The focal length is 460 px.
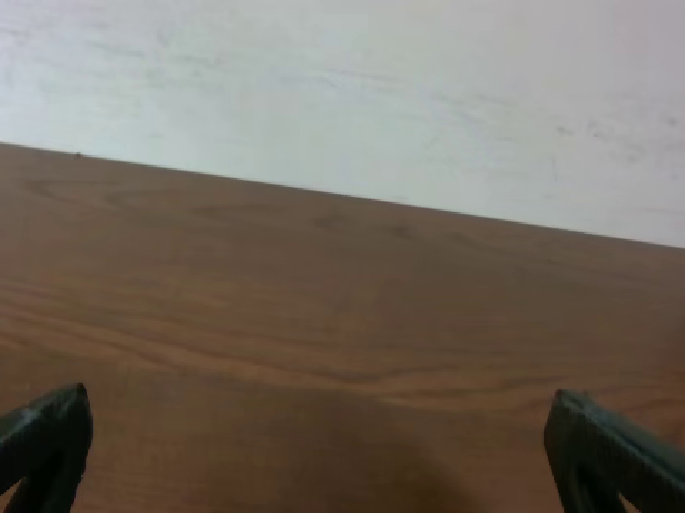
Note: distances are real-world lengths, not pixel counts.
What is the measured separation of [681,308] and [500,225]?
0.21 meters

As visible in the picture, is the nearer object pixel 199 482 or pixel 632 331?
pixel 199 482

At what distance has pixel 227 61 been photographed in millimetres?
527

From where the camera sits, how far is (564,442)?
0.301 feet

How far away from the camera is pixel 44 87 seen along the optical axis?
543mm

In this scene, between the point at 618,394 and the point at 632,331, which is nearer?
the point at 618,394

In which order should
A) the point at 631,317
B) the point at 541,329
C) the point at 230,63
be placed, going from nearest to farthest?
the point at 541,329 → the point at 631,317 → the point at 230,63

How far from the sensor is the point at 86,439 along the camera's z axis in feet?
0.30

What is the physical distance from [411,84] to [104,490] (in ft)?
1.60

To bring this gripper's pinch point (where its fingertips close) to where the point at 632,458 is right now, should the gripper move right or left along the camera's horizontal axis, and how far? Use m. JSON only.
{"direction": "right", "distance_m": 0.050}

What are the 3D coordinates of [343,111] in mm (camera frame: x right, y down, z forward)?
(0, -173, 554)

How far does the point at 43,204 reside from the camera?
464 millimetres

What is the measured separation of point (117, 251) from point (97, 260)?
0.067 feet

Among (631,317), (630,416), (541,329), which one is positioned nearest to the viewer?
(630,416)

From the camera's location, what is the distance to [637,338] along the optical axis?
0.44 meters

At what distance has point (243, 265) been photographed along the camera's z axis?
433 mm

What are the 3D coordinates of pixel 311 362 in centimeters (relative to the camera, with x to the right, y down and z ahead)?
(-2.3, 7.8, 34.1)

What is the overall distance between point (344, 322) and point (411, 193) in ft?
0.90

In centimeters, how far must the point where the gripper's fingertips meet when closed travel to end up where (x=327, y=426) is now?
21.3

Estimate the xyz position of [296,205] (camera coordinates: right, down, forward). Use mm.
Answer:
(-57, -61, 561)

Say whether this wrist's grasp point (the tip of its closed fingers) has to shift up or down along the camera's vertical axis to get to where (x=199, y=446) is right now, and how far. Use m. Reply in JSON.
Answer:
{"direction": "down", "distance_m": 0.077}

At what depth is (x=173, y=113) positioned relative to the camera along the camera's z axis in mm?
557

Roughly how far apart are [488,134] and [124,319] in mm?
453

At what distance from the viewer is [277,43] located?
516 millimetres

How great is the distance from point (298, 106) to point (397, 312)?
287 millimetres

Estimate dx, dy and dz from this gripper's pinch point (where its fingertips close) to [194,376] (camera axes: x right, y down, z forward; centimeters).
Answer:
(-9.5, 4.7, 21.4)

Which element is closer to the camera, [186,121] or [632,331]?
[632,331]
